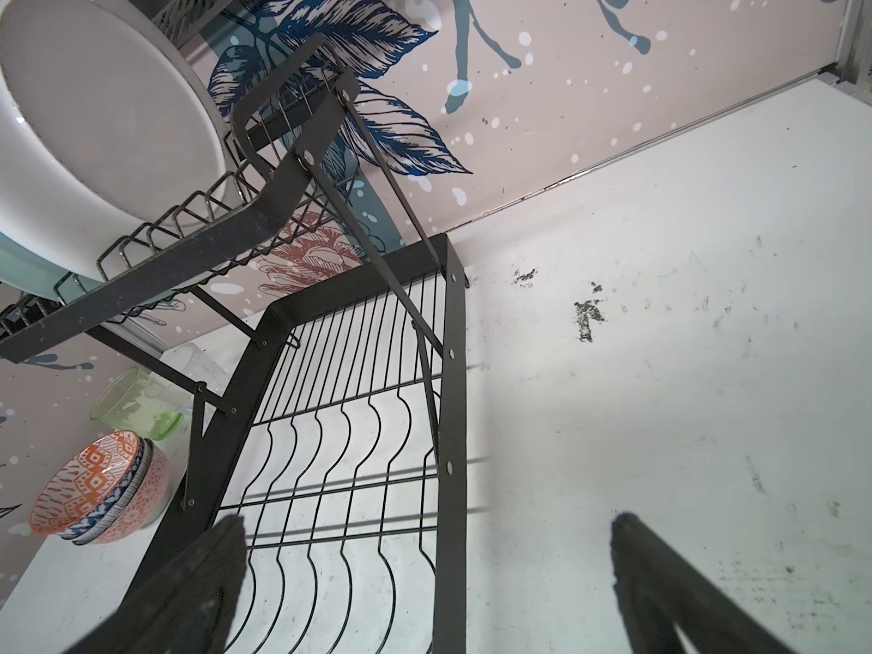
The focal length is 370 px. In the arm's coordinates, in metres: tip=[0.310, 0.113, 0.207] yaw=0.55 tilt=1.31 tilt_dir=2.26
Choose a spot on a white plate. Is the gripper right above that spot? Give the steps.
White plate: at (94, 130)
Where the gripper would land: (580, 642)
Error right in the picture ~ -0.194 m
Error up in the picture ~ 0.239 m
Picture right, in the arm's axes = (cos(yaw), sin(yaw)) = (cos(0.55), sin(0.55)) = (0.853, 0.523)
Picture up, in the arm's axes = (-sin(yaw), cos(yaw)) = (-0.523, 0.853)
Move = error right * picture right + error up * picture up = -0.194 * (0.853, 0.523) + 0.239 * (-0.523, 0.853) = (-0.290, 0.102) m
New position = tip + move = (0.310, 0.113) + (-0.290, 0.102) = (0.020, 0.215) m
Distance to move = sqrt((-0.290)**2 + 0.102**2) = 0.307 m
Lined up (within 0.02 m)? 0.307 >= 0.02, so no
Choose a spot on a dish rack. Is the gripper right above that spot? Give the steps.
Dish rack: at (330, 448)
Where the gripper would land: (580, 642)
Error right in the picture ~ -0.200 m
Error up in the picture ~ 0.158 m
Picture right, in the arm's axes = (cos(yaw), sin(yaw)) = (cos(0.55), sin(0.55)) = (0.853, 0.523)
Picture up, in the arm's axes = (-sin(yaw), cos(yaw)) = (-0.523, 0.853)
Move = error right * picture right + error up * picture up = -0.200 * (0.853, 0.523) + 0.158 * (-0.523, 0.853) = (-0.253, 0.030) m
New position = tip + move = (0.310, 0.113) + (-0.253, 0.030) = (0.057, 0.143) m
Distance to move = sqrt((-0.253)**2 + 0.030**2) = 0.255 m
Lined up (within 0.02 m)? 0.255 >= 0.02, so no
